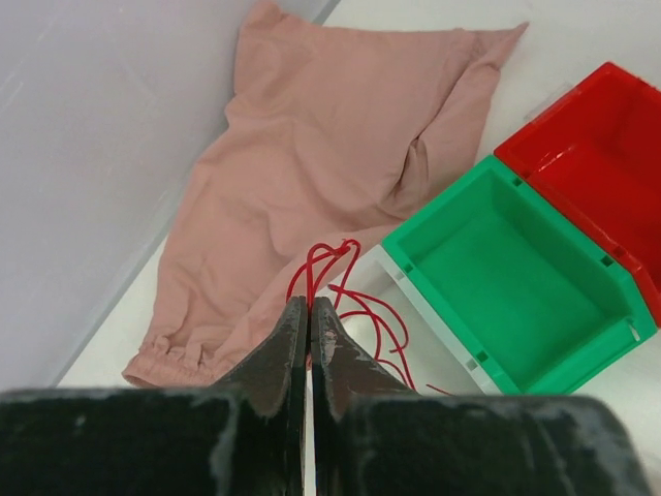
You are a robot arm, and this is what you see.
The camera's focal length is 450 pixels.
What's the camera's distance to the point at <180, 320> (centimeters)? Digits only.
49.2
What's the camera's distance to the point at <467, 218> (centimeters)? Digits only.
43.0
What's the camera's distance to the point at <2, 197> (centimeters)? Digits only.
42.6
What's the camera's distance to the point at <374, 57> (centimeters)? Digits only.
53.5
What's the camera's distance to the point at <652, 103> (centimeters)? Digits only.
35.3
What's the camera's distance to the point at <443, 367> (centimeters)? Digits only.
41.1
